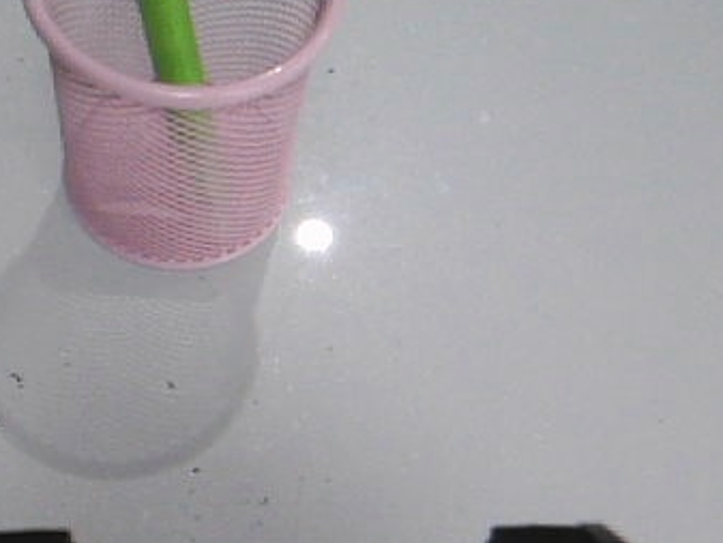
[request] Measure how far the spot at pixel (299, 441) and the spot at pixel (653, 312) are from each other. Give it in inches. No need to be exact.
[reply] roughly 5 in
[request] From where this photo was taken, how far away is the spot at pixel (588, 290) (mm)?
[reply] roughly 381 mm
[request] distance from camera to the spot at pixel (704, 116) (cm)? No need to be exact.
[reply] roughly 43 cm
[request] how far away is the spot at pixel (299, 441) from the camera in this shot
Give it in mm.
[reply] roughly 334 mm
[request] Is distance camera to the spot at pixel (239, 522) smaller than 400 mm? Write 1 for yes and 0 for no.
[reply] 1
